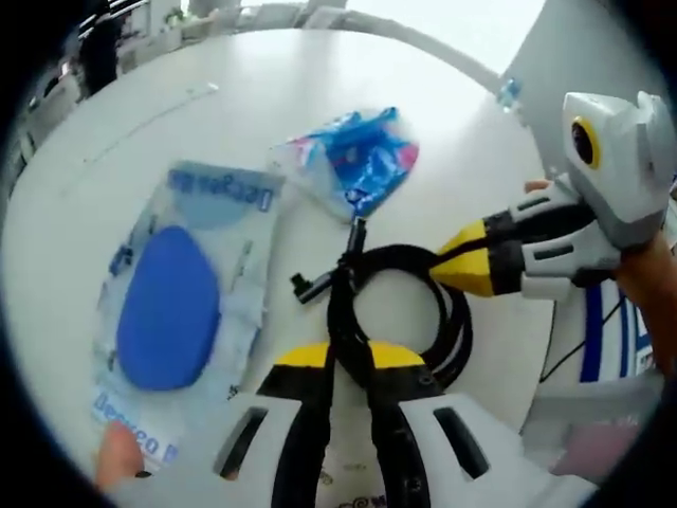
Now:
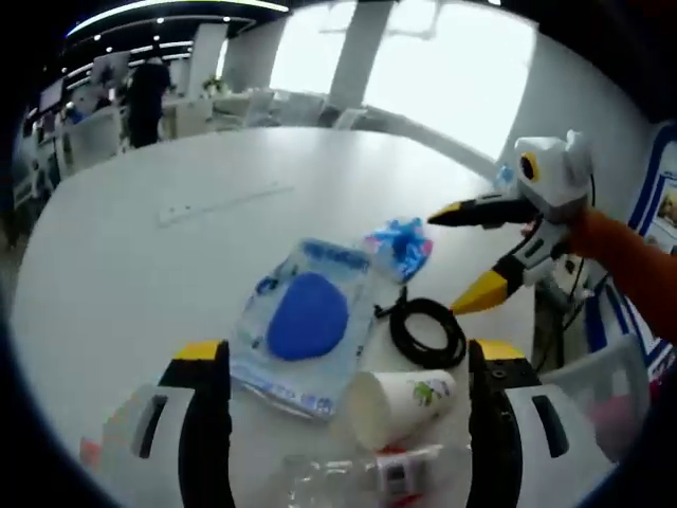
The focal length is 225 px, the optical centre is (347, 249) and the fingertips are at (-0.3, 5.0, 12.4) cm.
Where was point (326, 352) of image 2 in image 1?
[188, 385]
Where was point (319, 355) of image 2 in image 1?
[180, 387]
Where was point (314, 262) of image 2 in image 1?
[181, 205]
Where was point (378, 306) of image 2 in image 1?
[299, 277]
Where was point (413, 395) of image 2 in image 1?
out of view
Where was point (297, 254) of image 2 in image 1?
[160, 194]
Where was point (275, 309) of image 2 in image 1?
[123, 303]
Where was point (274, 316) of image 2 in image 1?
[121, 317]
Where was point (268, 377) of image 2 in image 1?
[130, 415]
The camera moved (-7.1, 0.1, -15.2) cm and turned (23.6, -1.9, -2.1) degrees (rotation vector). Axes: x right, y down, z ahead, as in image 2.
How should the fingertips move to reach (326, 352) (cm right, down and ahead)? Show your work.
In image 1: (188, 385)
Lens distortion: too large to triangulate
Depth ≈ 20.2 cm
Right of the camera ≈ -2.0 cm
Down from the camera ≈ 10.1 cm
Offset = (right, down, depth) − fingertips = (-2.0, 10.1, 20.2) − (-0.3, 5.0, 12.4) = (-1.7, 5.1, 7.8) cm
Between the fingers? no
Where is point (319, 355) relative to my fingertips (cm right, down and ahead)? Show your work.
In image 1: (180, 387)
Lens distortion: too large to triangulate
Depth ≈ 19.9 cm
Right of the camera ≈ -2.6 cm
Down from the camera ≈ 10.2 cm
Offset = (right, down, depth) − fingertips = (-2.6, 10.2, 19.9) − (-0.3, 5.0, 12.4) = (-2.3, 5.2, 7.5) cm
Between the fingers? no
